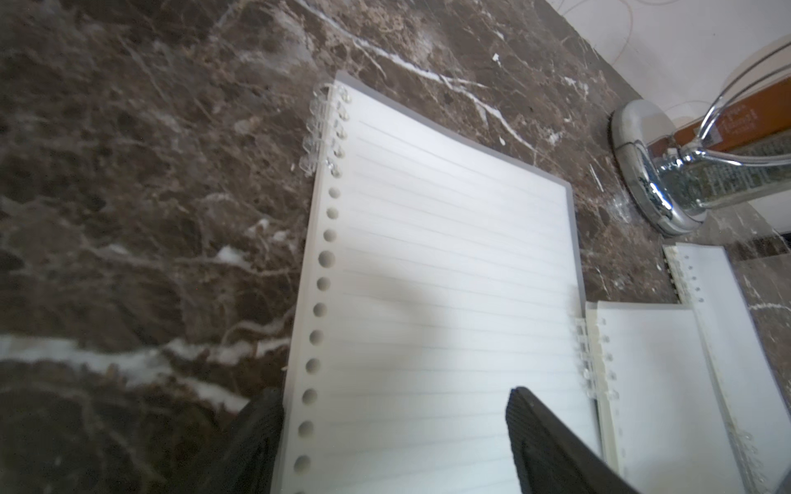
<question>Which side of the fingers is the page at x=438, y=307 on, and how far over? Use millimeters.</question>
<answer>right 22 mm</answer>
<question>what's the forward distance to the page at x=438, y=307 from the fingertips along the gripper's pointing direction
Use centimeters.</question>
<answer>about 4.6 cm</answer>
